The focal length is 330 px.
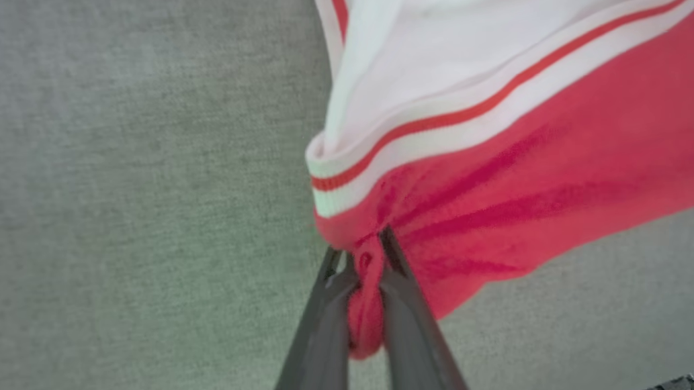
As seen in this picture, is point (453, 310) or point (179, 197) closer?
point (179, 197)

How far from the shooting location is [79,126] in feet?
0.35

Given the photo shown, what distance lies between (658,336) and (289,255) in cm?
20.2

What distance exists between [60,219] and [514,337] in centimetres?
18.7

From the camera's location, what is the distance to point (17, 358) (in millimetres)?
122

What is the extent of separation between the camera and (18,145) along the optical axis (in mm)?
106

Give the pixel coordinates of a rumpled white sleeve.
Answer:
(476, 19)

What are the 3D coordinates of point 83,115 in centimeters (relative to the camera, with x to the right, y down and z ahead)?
(-8.4, -2.5, 10.7)

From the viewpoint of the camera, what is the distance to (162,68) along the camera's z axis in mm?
106

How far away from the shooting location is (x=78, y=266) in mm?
116

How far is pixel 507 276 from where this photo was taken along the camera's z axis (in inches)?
5.16

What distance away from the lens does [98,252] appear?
116mm

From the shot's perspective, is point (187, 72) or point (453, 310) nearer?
point (187, 72)

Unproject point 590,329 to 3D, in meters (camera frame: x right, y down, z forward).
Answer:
(0.120, 0.067, 0.157)

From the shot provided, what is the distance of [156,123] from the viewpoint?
109mm

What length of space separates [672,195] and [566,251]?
5.4 centimetres

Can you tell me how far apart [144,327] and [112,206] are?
4.6cm
